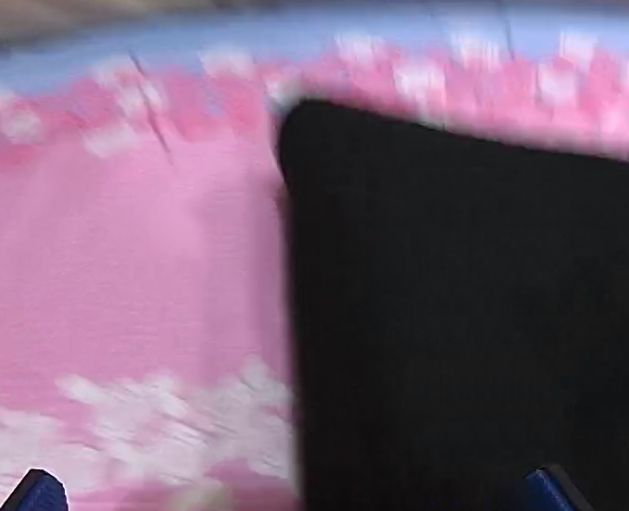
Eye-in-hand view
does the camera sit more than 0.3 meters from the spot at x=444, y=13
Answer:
yes
